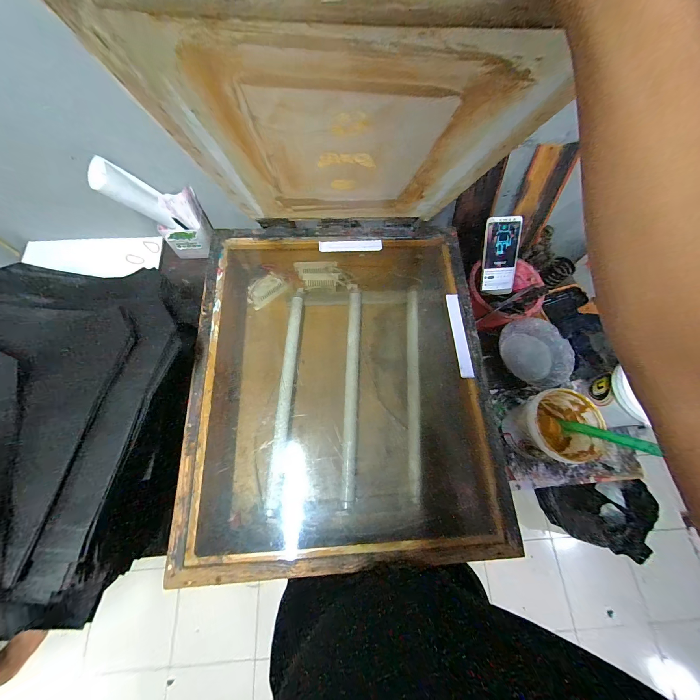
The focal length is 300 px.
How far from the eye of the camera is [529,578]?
1232mm

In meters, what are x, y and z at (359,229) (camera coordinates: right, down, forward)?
(0.020, -0.252, 0.626)

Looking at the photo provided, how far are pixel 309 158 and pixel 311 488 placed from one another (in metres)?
0.504

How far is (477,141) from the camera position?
1.013ft

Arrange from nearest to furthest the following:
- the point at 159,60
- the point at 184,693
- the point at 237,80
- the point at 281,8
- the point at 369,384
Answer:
the point at 281,8
the point at 159,60
the point at 237,80
the point at 369,384
the point at 184,693

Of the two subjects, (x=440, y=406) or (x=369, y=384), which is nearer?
(x=440, y=406)

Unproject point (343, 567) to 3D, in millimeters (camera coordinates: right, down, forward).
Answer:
(-9, 304, 413)

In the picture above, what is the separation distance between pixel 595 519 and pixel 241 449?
1.314 metres

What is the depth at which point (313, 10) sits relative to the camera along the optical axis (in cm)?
16.3

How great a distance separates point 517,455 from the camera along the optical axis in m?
0.611

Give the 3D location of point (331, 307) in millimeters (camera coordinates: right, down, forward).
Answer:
(-46, -101, 712)

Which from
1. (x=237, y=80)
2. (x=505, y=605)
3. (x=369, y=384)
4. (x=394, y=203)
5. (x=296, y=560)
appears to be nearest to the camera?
(x=237, y=80)

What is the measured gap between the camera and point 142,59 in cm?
19.2

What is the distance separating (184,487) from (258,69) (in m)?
0.494

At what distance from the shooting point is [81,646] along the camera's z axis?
107.7 cm

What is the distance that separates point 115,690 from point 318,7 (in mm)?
1843

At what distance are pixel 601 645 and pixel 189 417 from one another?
164.7 cm

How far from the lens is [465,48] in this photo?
19.0 cm

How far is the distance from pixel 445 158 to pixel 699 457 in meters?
0.345

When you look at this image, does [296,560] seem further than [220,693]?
No

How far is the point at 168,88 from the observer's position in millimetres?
218

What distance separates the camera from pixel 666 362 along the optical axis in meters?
0.167

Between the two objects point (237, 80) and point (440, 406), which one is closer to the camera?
point (237, 80)
